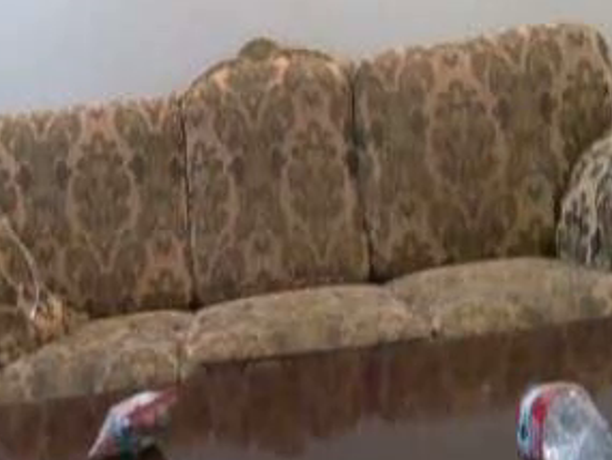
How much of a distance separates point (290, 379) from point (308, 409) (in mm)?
137

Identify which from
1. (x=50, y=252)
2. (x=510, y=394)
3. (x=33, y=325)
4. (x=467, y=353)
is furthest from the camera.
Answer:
(x=50, y=252)

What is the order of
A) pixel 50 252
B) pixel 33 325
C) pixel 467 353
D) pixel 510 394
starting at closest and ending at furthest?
1. pixel 510 394
2. pixel 467 353
3. pixel 33 325
4. pixel 50 252

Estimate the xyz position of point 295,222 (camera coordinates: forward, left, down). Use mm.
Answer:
(2118, 40, -15)

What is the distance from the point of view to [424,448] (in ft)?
2.546

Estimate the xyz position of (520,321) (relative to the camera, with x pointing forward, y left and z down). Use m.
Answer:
(1.583, -0.444, 0.148)

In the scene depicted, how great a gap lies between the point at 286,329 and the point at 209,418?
0.663m

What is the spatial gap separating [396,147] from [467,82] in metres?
0.246

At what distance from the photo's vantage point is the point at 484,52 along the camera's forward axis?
86.59 inches

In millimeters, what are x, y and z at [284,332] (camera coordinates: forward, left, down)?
(1578, 53, 171)

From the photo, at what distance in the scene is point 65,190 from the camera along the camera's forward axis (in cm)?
206.9

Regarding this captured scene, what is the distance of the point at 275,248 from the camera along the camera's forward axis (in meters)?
2.100

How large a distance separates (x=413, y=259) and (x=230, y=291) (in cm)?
53.3

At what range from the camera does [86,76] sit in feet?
7.743

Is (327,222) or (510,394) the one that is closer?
(510,394)

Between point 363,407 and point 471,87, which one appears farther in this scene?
point 471,87

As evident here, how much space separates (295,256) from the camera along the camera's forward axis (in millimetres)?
2102

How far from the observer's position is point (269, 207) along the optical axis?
2118 millimetres

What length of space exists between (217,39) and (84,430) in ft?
5.335

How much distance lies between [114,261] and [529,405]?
155.0 cm

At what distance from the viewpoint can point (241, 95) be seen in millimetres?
2166

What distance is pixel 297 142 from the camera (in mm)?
2154

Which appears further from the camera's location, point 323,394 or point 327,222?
point 327,222
